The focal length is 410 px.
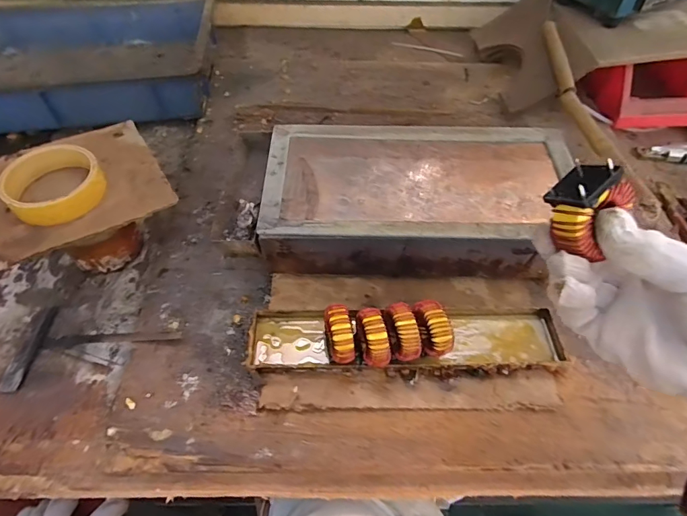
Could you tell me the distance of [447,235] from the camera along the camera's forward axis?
393mm

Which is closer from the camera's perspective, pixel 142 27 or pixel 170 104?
pixel 170 104

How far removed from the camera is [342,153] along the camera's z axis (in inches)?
18.18

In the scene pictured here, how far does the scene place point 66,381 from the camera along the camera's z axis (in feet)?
1.355

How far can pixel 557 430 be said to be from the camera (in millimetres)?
378

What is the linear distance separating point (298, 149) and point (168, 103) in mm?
255

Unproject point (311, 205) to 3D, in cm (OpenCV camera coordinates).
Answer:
(-3.3, -5.4, 41.6)

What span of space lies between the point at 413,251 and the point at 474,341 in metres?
0.111

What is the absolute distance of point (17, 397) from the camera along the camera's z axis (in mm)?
403

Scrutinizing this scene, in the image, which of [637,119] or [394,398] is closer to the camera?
[394,398]

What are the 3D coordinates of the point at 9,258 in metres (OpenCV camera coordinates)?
(-0.292, 0.000, 0.356)

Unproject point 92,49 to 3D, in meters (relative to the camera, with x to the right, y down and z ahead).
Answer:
(-0.465, -0.386, 0.752)

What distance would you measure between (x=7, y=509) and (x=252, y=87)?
628 millimetres

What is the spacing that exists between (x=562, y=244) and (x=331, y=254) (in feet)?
0.736

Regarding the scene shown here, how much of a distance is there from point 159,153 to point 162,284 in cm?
25.9

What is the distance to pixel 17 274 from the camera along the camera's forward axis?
48.7cm

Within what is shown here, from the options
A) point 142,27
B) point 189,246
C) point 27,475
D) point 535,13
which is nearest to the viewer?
point 27,475

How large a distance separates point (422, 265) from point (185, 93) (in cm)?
43.1

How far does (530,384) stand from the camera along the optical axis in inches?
15.62

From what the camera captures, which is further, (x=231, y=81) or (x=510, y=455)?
(x=231, y=81)

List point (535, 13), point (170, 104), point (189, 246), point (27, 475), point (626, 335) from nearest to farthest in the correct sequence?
point (626, 335), point (27, 475), point (189, 246), point (170, 104), point (535, 13)

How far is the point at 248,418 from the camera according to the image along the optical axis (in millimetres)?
379

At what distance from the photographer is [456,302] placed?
1.454ft
